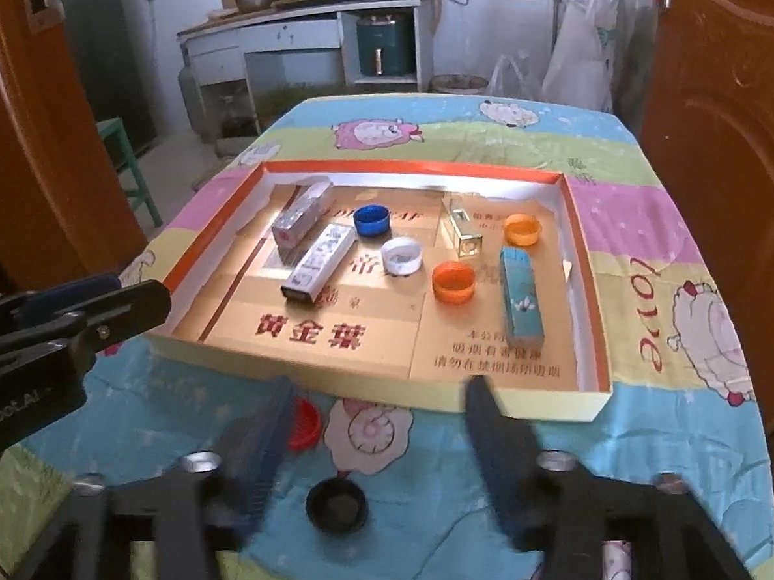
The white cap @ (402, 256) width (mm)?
~32 millimeters

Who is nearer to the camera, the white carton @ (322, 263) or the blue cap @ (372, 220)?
the white carton

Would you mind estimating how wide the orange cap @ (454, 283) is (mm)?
~31 millimeters

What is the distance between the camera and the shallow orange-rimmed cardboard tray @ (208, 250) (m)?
~0.319 meters

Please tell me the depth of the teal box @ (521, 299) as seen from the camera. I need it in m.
~0.252 meters

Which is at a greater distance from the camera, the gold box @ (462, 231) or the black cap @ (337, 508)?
the gold box

